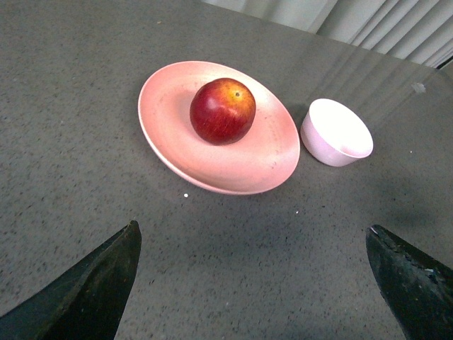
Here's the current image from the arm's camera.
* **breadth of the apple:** 7.7 cm
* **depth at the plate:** 37.0 cm
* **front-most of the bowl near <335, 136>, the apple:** The apple
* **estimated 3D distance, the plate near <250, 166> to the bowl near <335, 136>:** 19.7 cm
